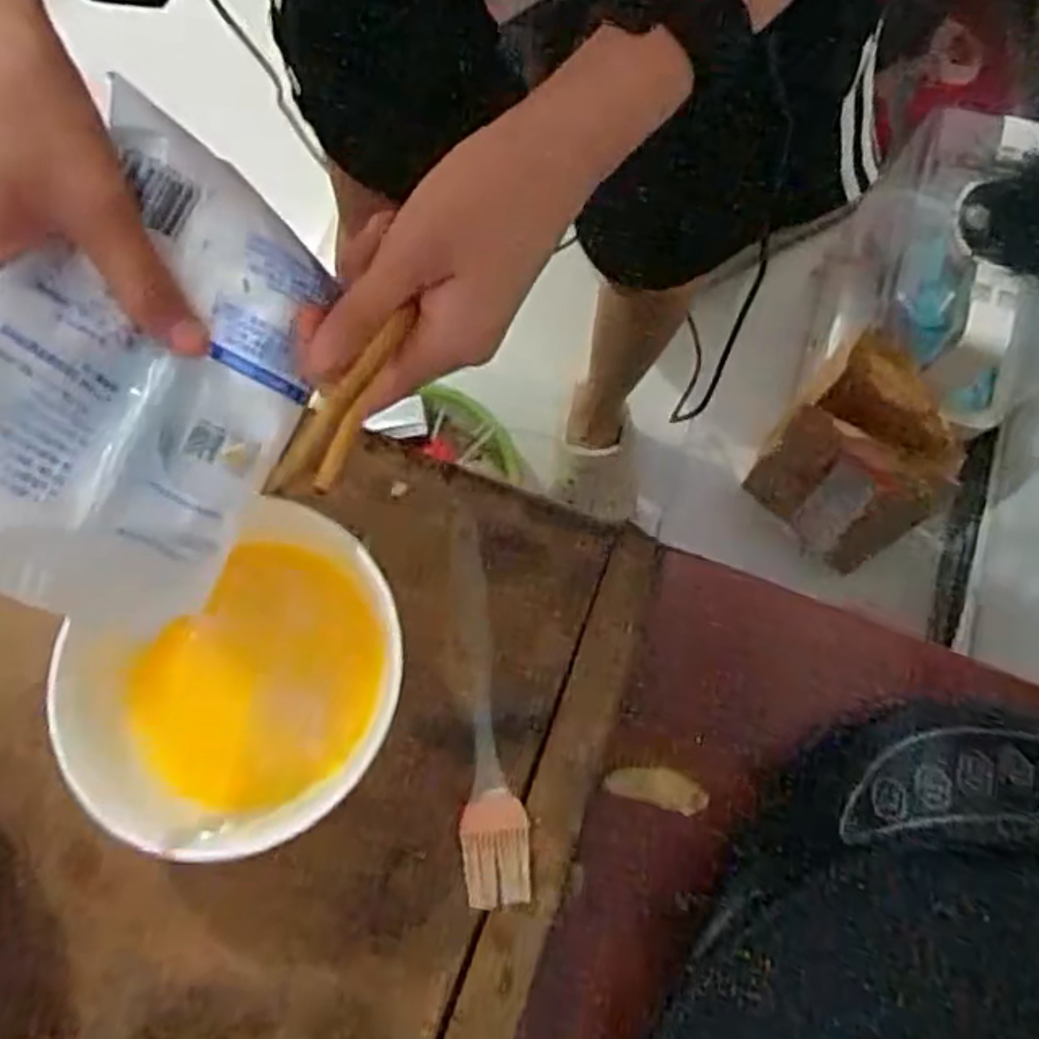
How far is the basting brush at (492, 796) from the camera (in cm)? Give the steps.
Opposite edges: (474, 519), (481, 912)
True size parallel to the image plane ≈ 16.9 cm
Size in the image = √((481 − 474)² + (912 − 519)²) = 393 px
Focal length ≈ 910 px
Depth = focal length × true size ÷ size in the image = 910 × 16.9 ÷ 393 = 39.1 cm
